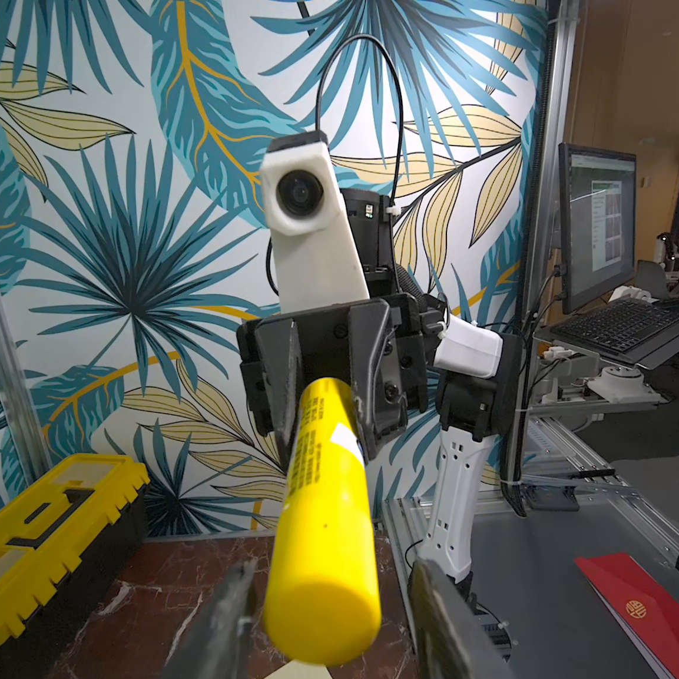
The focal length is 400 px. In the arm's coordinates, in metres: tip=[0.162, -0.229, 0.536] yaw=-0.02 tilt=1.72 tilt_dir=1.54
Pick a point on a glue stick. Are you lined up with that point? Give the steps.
Glue stick: pixel (320, 588)
Going straight down, the gripper lands at: (331, 576)
Offset right in the image ≈ -0.002 m
Offset up in the image ≈ -0.013 m
Image right, in the arm's axes = (cos(yaw), sin(yaw)) = (cos(-0.02), sin(-0.02)) = (1.000, -0.020)
Image up, in the arm's axes = (-sin(yaw), cos(yaw)) = (0.020, 1.000)
Move = offset right × image right + offset up × image up = -0.002 × (1.000, -0.020) + (-0.013) × (0.020, 1.000) = (-0.002, -0.013) m
Goal = tip + move = (0.162, -0.229) + (-0.002, -0.013) = (0.160, -0.242) m
Distance to move = √((-0.002)² + (-0.013)²) = 0.013 m
Lined up (within 0.02 m)? 0.013 < 0.02, so yes
